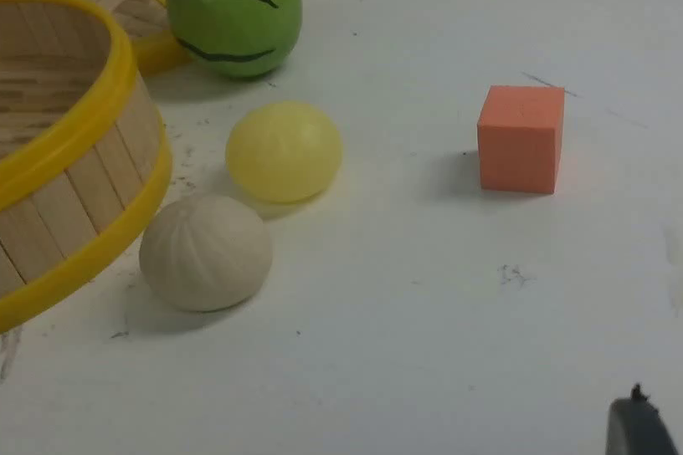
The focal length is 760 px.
**How far does the camera sit from the wide round bamboo steamer basket at (x=22, y=162) in centimeters? Just the number.**
29.4

**How far does the camera sit from the matte orange cube at (x=521, y=122) in centimeters? Just the number.**
32.8

**Measure the width of the matte orange cube at (x=521, y=122) from the image. In centimeters, please. Just the number.**
3.6

